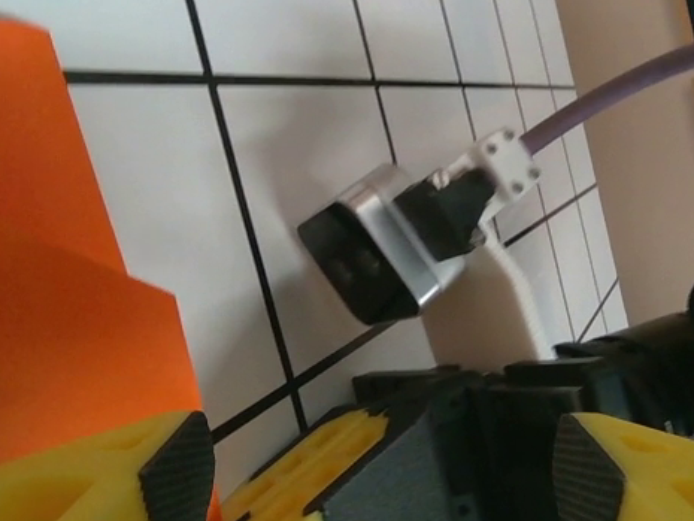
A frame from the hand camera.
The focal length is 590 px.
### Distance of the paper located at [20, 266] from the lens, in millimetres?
approximately 124 mm

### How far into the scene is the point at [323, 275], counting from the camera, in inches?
approximately 8.4 in

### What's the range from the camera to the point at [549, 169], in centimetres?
approximately 46.3 cm

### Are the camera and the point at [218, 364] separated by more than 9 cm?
yes

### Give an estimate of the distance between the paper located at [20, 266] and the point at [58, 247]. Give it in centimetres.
approximately 1.2 cm

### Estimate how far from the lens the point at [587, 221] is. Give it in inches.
approximately 20.9 in

